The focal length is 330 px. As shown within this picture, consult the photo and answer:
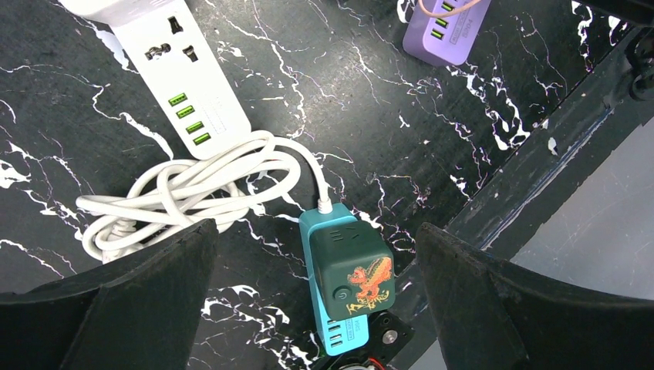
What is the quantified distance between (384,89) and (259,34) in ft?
0.392

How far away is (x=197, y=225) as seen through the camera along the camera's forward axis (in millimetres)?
130

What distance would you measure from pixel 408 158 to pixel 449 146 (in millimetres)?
49

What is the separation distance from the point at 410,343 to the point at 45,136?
43.8 centimetres

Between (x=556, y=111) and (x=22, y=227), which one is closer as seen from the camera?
(x=22, y=227)

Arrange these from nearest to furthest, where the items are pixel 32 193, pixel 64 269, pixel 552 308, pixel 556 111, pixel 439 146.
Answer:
pixel 552 308 < pixel 32 193 < pixel 64 269 < pixel 439 146 < pixel 556 111

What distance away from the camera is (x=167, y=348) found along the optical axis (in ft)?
0.335

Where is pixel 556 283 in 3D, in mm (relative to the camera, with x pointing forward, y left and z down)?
(82, -58, 24)

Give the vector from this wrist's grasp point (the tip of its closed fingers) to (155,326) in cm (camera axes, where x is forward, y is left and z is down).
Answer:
(-5.5, 4.5, 2.2)

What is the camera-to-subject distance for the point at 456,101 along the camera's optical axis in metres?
0.332

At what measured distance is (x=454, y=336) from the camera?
0.107 metres

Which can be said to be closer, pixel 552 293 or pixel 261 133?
pixel 552 293

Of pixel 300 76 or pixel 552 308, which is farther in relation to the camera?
pixel 300 76

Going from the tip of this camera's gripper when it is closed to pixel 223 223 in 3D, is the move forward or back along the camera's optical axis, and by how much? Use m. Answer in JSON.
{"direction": "forward", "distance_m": 0.096}

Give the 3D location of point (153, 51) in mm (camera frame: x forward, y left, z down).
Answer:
(216, 109, -90)

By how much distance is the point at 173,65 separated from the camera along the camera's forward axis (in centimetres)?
22.2

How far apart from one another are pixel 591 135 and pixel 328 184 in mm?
341

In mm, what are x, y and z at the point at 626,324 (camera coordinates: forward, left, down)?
(48, -44, 20)

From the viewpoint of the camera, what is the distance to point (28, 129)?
234 millimetres

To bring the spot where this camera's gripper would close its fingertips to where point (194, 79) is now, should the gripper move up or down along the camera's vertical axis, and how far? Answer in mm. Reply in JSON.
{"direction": "up", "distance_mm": 93}

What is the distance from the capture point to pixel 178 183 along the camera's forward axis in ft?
0.817

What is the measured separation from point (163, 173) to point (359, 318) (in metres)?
0.237

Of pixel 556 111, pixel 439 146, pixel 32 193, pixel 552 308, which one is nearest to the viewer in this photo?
pixel 552 308

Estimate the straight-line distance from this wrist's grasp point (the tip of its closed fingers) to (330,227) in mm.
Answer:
144

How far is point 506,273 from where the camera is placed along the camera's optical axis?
0.285 feet

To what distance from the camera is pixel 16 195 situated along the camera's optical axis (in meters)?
0.244

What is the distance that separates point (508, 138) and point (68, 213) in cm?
42.8
